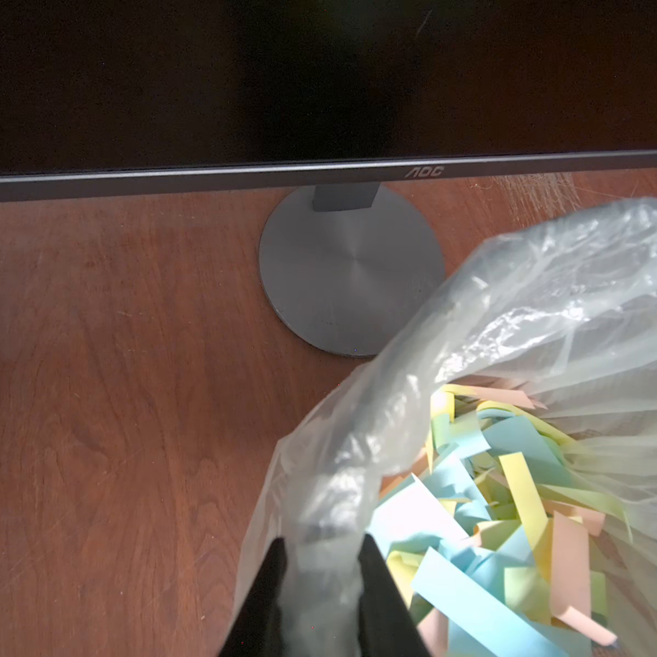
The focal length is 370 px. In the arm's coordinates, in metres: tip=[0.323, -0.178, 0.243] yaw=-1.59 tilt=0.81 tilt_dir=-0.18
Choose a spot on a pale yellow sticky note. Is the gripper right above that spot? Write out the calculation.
Pale yellow sticky note: pixel (514, 464)
Where the gripper would land: (327, 541)
Error right in the picture ≈ 0.110 m
Error up in the picture ≈ 0.019 m
Picture right, in the arm's axes = (cos(yaw), sin(yaw)) = (cos(-1.59), sin(-1.59)) = (-0.019, -1.000)
Picture up, in the arm's axes = (-sin(yaw), cos(yaw)) = (1.000, -0.019)
Move = error right × picture right + error up × picture up = 0.110 × (-0.019, -1.000) + 0.019 × (1.000, -0.019) = (0.017, -0.110) m
Goal = tip + move = (0.323, -0.178) + (0.017, -0.110) = (0.340, -0.288) m
Distance to move = √(0.017² + (-0.110)²) = 0.111 m
Lined up (within 0.02 m)? 0.111 ≥ 0.02, so no
